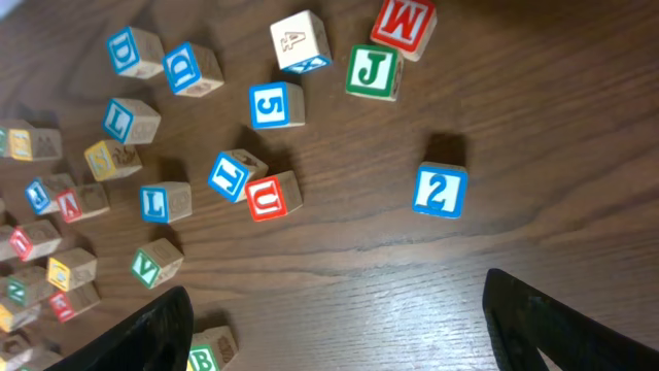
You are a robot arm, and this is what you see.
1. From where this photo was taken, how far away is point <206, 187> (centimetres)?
30.4 cm
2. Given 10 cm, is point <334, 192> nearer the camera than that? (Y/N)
N
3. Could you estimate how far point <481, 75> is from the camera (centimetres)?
21.7 cm
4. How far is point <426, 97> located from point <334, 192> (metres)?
0.097 m
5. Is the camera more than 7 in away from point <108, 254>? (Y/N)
Y
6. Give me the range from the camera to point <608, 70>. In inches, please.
7.7 in
